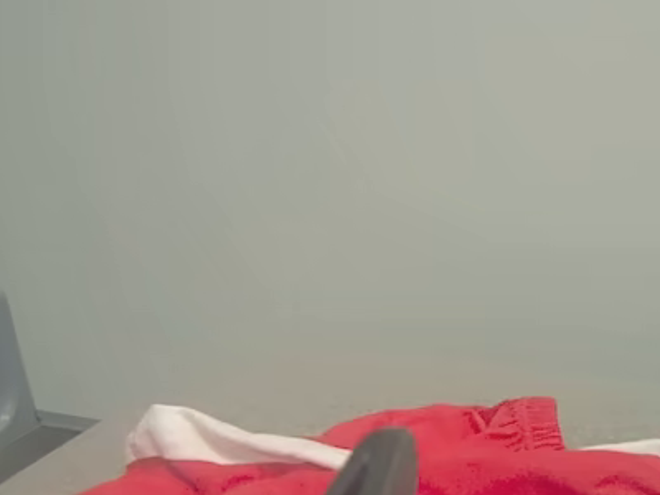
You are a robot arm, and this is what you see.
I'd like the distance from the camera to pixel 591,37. 706 millimetres
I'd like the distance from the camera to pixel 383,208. 842 millimetres
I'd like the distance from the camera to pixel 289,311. 928 millimetres
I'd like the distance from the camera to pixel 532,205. 768 millimetres
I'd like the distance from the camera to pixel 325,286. 898 millimetres
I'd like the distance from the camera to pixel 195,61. 893 millimetres
